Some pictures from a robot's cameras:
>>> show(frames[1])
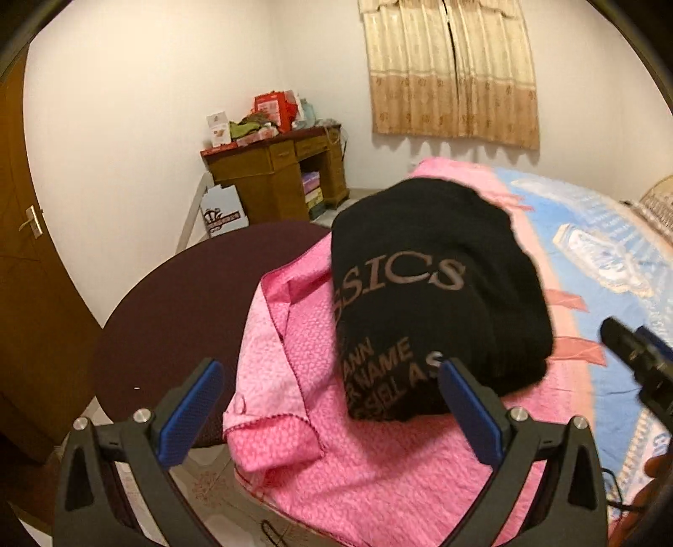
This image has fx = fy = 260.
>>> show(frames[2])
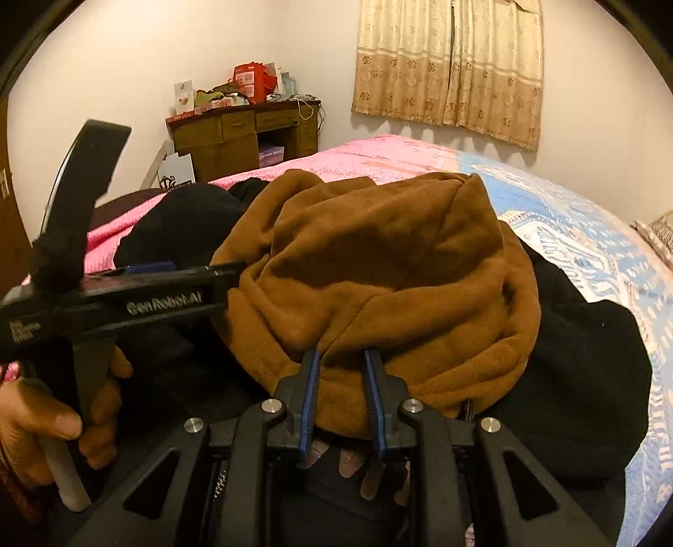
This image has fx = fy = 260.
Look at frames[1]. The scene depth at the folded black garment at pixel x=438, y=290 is sixteen centimetres.
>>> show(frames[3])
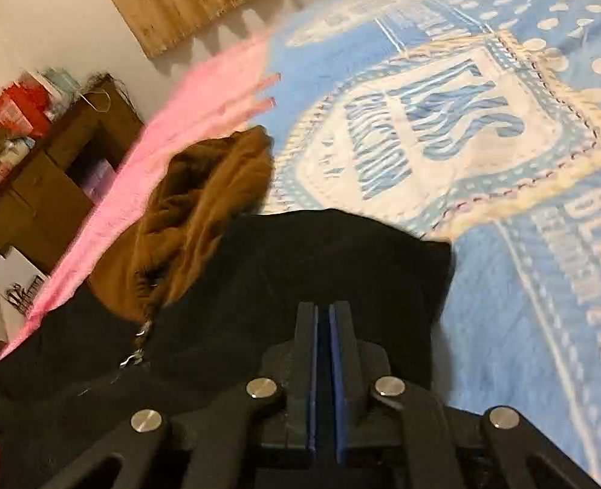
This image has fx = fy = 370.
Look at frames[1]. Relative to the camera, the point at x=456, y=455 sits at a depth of nineteen centimetres.
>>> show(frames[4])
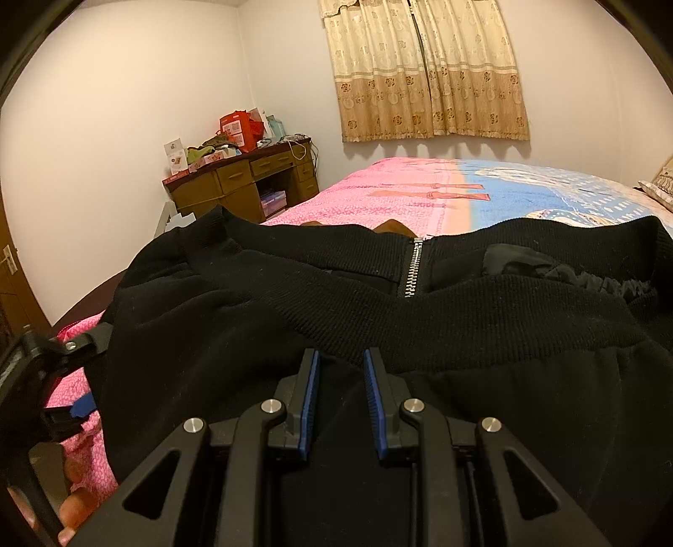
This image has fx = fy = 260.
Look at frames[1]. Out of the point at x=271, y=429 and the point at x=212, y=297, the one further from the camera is the point at x=212, y=297.
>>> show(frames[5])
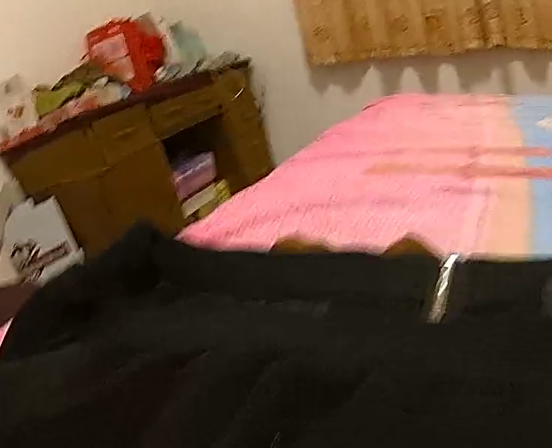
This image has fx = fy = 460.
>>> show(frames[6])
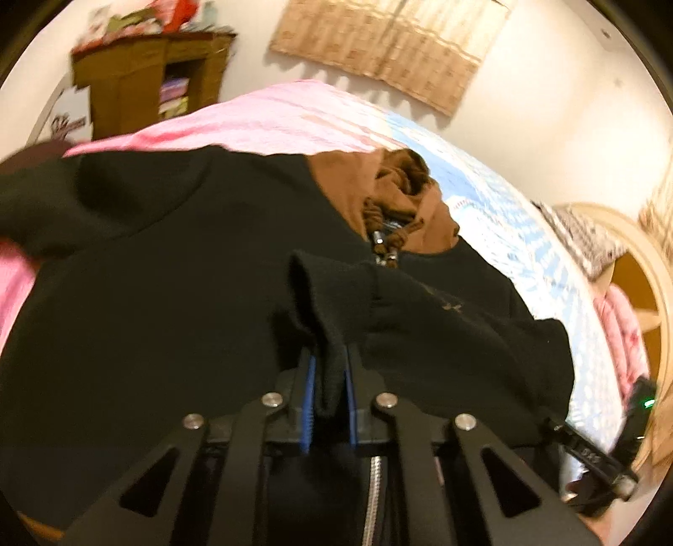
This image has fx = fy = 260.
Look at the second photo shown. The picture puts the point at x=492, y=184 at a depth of fifty-four centimetres.
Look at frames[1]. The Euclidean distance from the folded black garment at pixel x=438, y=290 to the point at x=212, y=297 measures thirty-six centimetres.
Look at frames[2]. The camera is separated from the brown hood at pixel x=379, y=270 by thirteen centimetres.
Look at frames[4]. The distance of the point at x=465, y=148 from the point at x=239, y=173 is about one hundred fifty-eight centimetres.
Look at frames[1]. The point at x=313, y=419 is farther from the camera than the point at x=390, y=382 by seven centimetres.
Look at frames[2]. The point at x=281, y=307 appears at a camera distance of thirteen centimetres.
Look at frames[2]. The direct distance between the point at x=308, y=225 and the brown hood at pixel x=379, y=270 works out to five centimetres.
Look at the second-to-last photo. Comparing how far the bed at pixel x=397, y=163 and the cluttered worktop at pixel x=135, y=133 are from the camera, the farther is the cluttered worktop.
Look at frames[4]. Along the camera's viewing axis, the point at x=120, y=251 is one hundred eighteen centimetres out.
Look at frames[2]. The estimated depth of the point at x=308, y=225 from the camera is fourteen centimetres.
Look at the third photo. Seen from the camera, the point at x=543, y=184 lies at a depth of twenty-two centimetres.
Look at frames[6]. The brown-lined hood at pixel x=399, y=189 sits thirty centimetres from the camera.
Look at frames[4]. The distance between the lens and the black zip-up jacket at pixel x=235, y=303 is fourteen centimetres.
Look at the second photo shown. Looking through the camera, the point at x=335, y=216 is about fourteen centimetres away.
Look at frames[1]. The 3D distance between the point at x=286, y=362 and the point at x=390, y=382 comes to twelve centimetres.
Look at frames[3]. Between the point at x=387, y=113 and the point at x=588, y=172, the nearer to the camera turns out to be the point at x=588, y=172.
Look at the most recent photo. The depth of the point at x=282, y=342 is fourteen centimetres.
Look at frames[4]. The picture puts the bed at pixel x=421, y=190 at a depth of fifty-five centimetres.
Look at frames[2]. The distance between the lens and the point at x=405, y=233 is twelve centimetres.
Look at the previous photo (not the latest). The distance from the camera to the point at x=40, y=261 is one hundred sixty-six centimetres.
